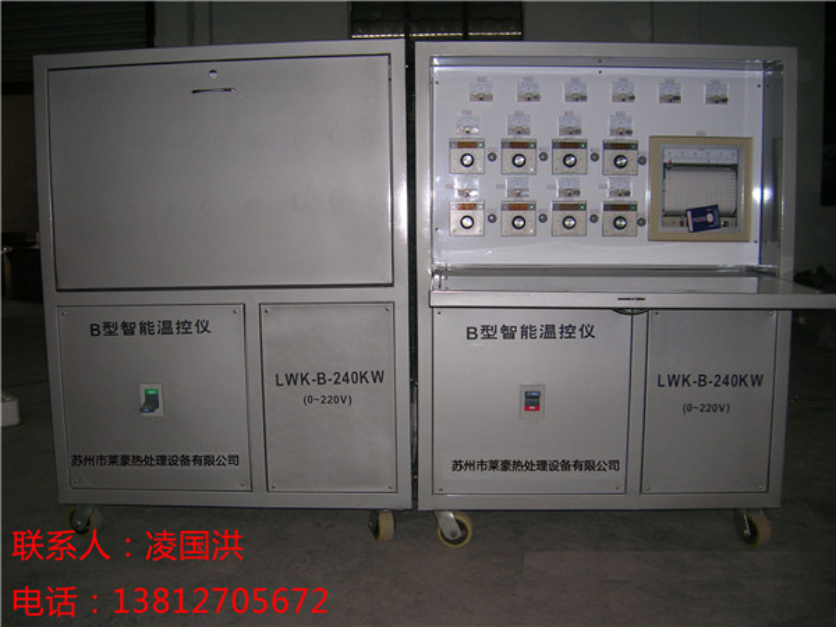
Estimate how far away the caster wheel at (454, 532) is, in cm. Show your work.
Endpoints: (436, 530), (473, 530)
True size ≈ 10.4 cm
Size in pixels = 473 - 436 = 37 px
Focal length ≈ 820 px
Depth = focal length · true size / size in pixels = 820 · 10.4 / 37 = 230.5 cm
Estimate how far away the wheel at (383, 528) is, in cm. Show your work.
Endpoints: (381, 510), (381, 542)
True size ≈ 9.0 cm
Size in pixels = 542 - 510 = 32 px
Depth = focal length · true size / size in pixels = 820 · 9.0 / 32 = 230.6 cm
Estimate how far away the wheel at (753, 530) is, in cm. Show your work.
Endpoints: (753, 509), (753, 547)
True size ≈ 10.3 cm
Size in pixels = 547 - 509 = 38 px
Depth = focal length · true size / size in pixels = 820 · 10.3 / 38 = 222.3 cm
